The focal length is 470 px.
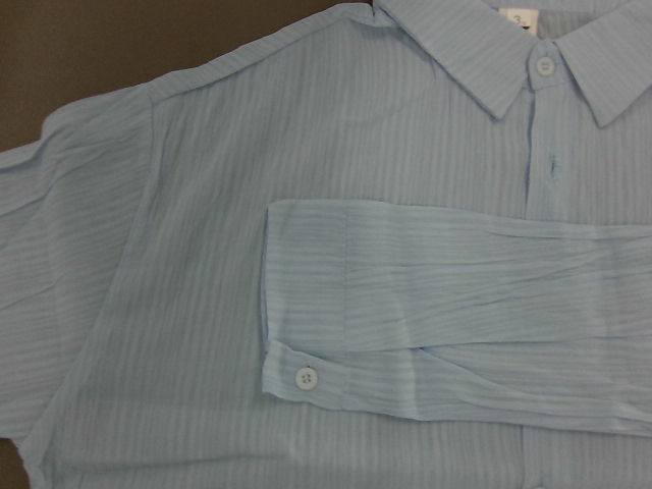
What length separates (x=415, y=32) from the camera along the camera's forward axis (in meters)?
0.300

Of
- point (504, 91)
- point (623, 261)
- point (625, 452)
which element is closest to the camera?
point (625, 452)

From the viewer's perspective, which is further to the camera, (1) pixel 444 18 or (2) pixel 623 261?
(1) pixel 444 18

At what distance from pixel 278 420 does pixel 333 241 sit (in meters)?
0.105

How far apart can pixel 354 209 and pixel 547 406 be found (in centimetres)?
15.5

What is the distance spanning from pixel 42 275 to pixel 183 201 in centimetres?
9.4

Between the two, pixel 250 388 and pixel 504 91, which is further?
pixel 504 91

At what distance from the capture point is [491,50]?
0.302m

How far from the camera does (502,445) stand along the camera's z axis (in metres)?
0.256

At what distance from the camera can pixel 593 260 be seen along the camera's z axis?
0.276m

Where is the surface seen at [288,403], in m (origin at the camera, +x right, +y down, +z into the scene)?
(-0.021, 0.090, 0.263)

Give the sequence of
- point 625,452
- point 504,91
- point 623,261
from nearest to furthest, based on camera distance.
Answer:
1. point 625,452
2. point 623,261
3. point 504,91

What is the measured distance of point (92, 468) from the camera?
258 mm

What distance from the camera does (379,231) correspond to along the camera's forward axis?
0.919ft

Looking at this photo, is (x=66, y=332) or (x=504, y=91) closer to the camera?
(x=66, y=332)

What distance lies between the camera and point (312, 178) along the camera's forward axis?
0.288 metres

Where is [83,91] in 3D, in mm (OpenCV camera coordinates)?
(-157, -98, 303)

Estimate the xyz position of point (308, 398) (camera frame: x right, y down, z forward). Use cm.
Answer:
(-1.1, 8.7, 26.2)

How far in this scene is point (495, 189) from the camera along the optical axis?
28.6cm

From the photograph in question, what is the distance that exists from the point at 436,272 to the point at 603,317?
9.8 centimetres

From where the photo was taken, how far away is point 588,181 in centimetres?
28.7

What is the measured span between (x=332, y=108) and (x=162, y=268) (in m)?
0.143

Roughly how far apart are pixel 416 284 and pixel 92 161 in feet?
0.696
